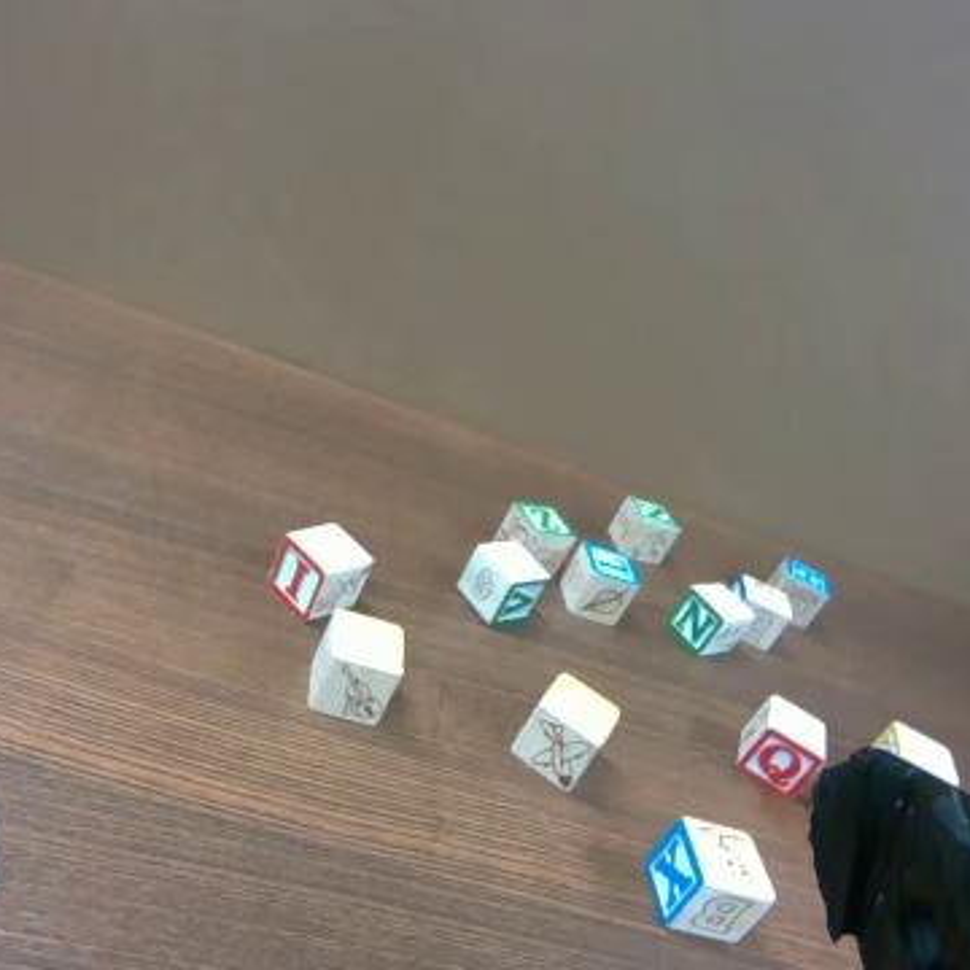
wrist-cam end effector alignment to the blue-faced cube at (712, 885): 106 mm right, 192 mm down
axial distance tip to the pale cube at (572, 718): 211 mm
side shift to align with the pale cube at (572, 718): 64 mm right
